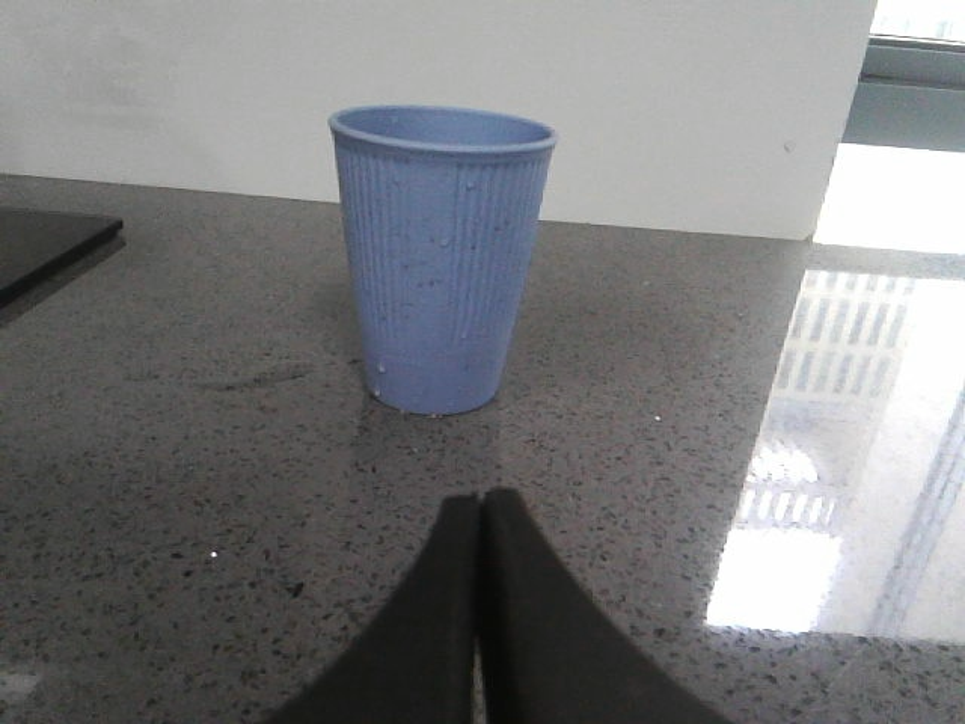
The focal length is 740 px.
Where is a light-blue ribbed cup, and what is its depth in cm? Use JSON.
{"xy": [441, 184], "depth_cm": 23.7}
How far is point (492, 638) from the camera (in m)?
0.092
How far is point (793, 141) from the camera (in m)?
0.517
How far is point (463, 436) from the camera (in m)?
0.278
